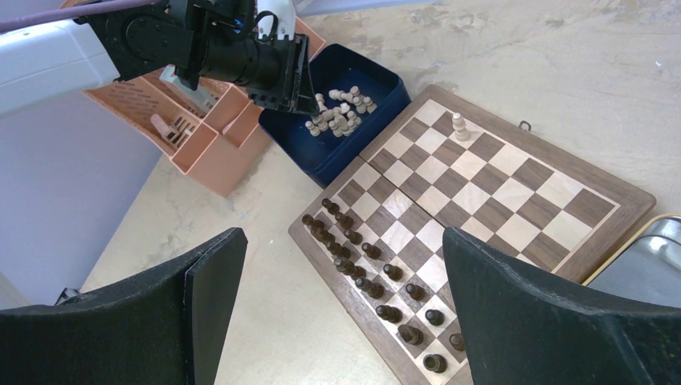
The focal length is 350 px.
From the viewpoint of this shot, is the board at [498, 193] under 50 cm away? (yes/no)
yes
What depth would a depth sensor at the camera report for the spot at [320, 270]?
about 43.5 cm
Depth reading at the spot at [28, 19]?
about 27.7 cm
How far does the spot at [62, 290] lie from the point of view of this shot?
about 69.6 cm
